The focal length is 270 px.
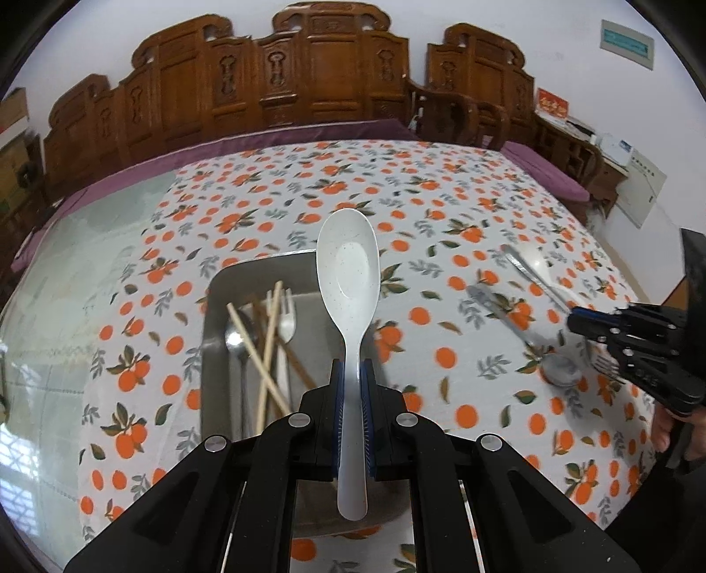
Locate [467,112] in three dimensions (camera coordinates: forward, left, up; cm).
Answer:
(60.3, -33.8, 55.2)

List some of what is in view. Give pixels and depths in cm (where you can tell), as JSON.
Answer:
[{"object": "metal tray", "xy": [212, 353], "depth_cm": 18.0}, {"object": "white fork", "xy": [285, 318], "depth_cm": 23.7}, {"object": "metal spoon", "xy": [238, 347]}, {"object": "white plastic spoon", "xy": [349, 282], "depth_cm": 16.2}]

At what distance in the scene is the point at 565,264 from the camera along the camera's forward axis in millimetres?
328

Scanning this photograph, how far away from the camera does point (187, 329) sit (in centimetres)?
23.6

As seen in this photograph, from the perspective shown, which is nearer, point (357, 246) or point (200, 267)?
point (357, 246)

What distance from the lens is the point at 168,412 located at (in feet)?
0.598

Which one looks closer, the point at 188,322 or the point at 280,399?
the point at 280,399

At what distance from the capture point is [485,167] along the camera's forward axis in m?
0.526

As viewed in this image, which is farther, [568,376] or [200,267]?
[200,267]

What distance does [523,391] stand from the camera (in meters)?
0.208

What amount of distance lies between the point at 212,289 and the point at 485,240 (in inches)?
13.43

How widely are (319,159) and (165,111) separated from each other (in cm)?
103.7

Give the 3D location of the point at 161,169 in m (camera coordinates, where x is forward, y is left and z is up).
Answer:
(0.777, 0.750, 0.510)

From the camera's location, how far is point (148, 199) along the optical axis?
40.7 centimetres

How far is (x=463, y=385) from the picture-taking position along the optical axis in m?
0.214

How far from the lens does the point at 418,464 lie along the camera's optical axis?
0.061 meters

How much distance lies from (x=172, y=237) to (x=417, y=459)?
0.408 m

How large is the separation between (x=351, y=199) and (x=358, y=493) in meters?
0.369
